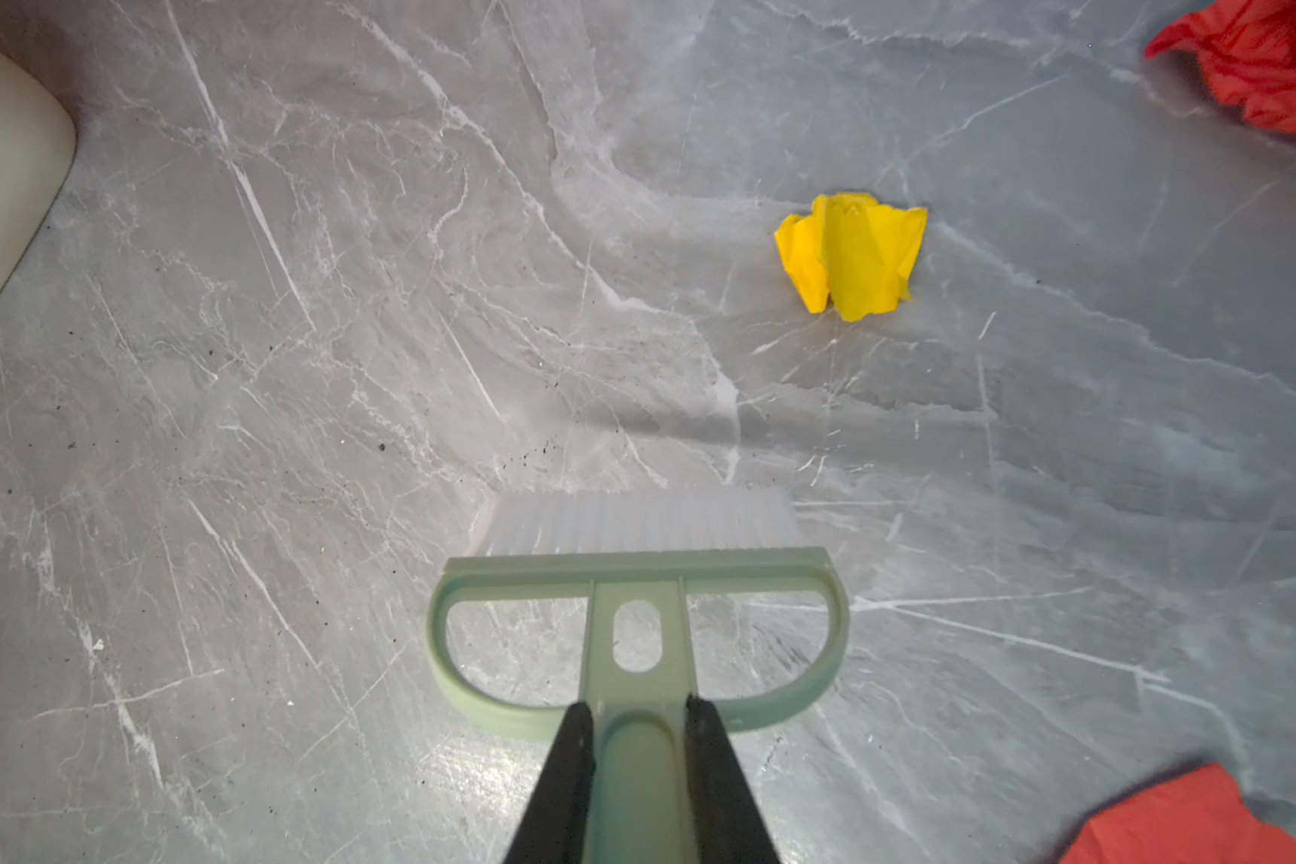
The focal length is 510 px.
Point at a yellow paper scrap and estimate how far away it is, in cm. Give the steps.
Position in the image: (846, 250)
Edges: (776, 239), (911, 270)
Size in the image = sqrt((911 - 776)^2 + (270 - 239)^2) = 139 px
True size: about 5.5 cm
Depth = focal length * true size / size in the image = 510 * 5.5 / 139 = 20.2 cm
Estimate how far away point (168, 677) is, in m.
0.270
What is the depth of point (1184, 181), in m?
0.193
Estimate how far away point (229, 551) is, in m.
0.274
